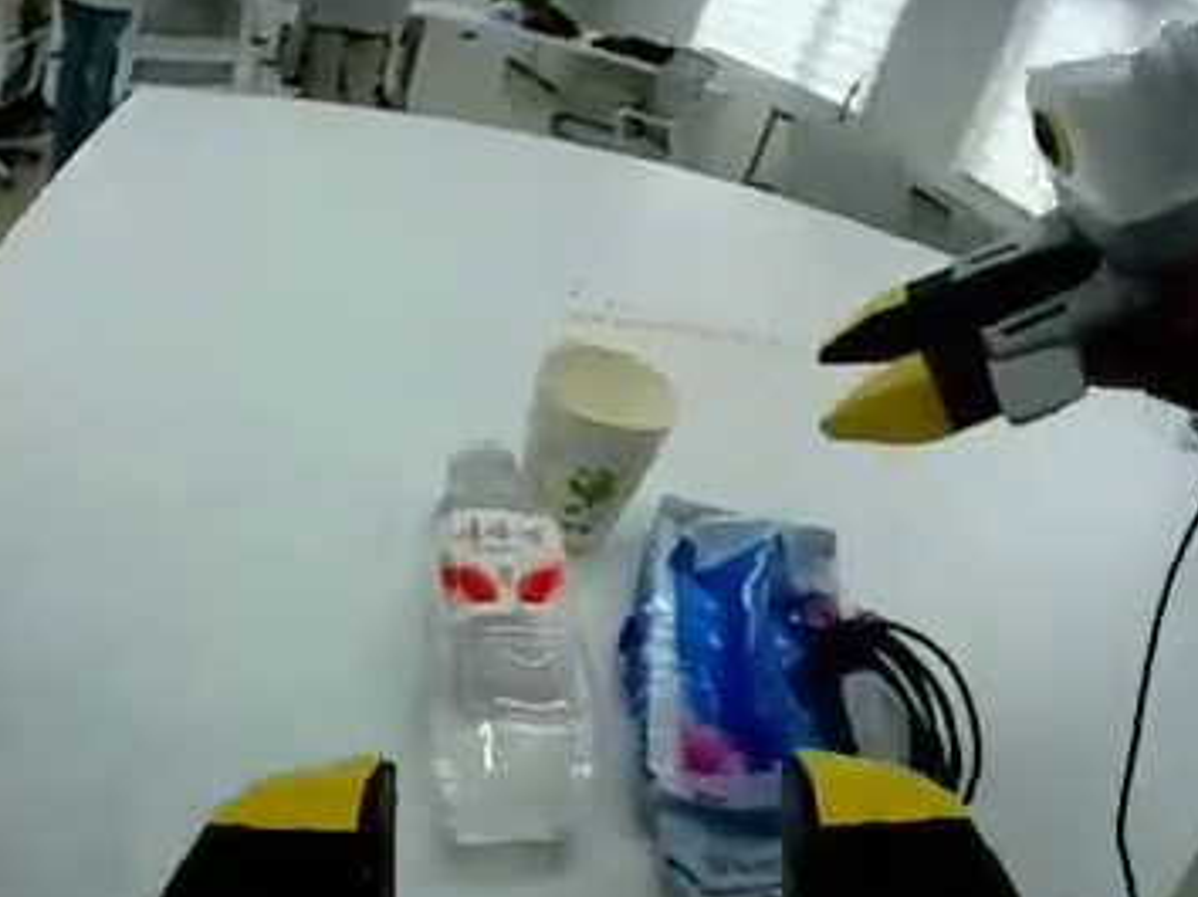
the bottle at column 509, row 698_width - 5 cm
